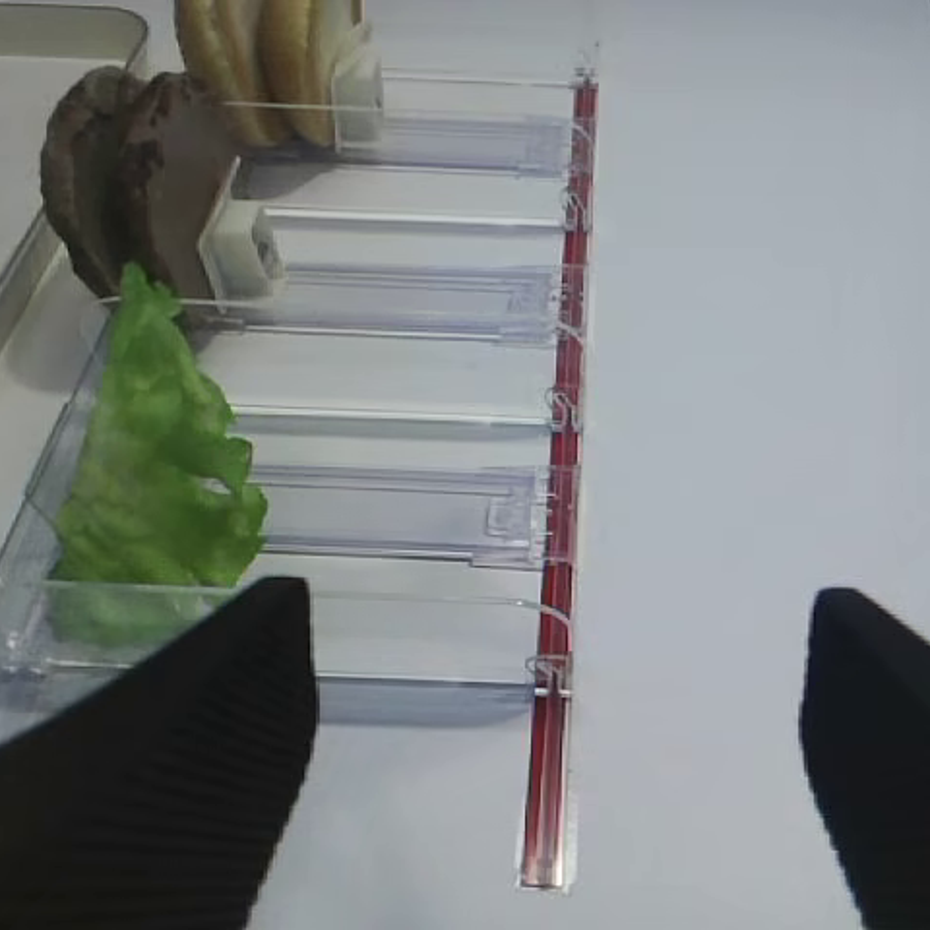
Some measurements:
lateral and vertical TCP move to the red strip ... 0.6 cm to the left, then 12.8 cm down.
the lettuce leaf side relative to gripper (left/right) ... Left.
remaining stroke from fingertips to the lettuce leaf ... 14.6 cm.
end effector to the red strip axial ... 12.7 cm.
